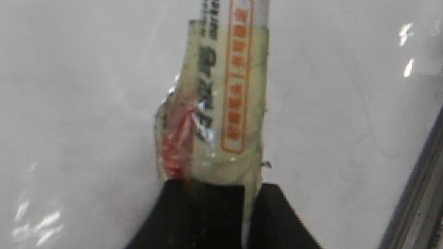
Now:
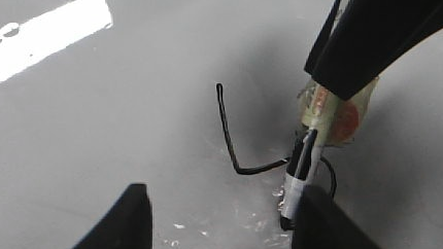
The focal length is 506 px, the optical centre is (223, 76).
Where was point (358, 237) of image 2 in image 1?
on the gripper
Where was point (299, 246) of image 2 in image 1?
on the gripper
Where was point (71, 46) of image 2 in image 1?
out of view
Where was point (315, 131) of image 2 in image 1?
moved
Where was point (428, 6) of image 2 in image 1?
moved
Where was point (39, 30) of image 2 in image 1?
out of view
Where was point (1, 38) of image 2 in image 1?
out of view
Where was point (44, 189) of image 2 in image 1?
out of view
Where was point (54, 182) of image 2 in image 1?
out of view
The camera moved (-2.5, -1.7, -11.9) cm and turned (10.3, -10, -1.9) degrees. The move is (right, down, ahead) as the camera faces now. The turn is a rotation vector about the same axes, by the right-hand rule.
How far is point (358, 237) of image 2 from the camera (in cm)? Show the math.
Match in image 1: it moves with the camera, so can't triangulate
Estimated depth ≈ 8.9 cm
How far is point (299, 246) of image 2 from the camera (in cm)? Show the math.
Match in image 1: it moves with the camera, so can't triangulate
Estimated depth ≈ 10.6 cm
